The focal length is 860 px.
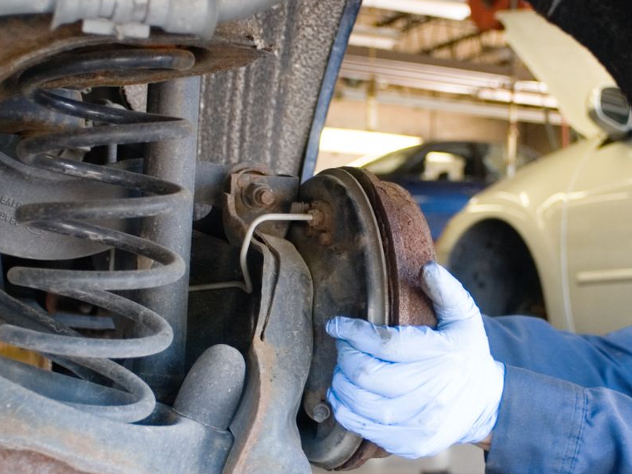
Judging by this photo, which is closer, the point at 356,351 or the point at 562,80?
the point at 356,351

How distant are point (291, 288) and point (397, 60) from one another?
659 cm

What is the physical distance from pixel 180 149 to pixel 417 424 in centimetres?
44

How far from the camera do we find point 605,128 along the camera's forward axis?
2.78m

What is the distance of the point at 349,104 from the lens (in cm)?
1127

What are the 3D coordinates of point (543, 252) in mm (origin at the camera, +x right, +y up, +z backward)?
(764, -53, -2941)

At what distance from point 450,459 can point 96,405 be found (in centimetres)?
293

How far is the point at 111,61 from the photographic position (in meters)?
0.86

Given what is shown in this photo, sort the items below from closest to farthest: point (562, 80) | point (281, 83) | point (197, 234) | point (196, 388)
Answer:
point (196, 388) → point (197, 234) → point (281, 83) → point (562, 80)

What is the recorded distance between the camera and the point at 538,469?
1.13m

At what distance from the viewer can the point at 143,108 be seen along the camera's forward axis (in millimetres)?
1309

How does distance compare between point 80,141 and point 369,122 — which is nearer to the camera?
point 80,141

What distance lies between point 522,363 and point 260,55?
31.6 inches

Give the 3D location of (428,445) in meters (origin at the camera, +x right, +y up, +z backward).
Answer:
(0.14, -0.26, -1.07)

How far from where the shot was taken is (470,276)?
330 cm

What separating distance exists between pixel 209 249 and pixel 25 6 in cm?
58

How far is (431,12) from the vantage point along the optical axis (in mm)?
6469

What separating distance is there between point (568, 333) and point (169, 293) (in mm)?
890

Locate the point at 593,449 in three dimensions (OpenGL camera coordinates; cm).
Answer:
(35, -27, -112)

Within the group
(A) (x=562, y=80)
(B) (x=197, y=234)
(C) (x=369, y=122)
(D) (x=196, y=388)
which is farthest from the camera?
(C) (x=369, y=122)

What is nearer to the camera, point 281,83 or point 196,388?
point 196,388

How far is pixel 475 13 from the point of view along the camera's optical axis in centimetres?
334

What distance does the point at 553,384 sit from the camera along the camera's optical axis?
3.77 feet
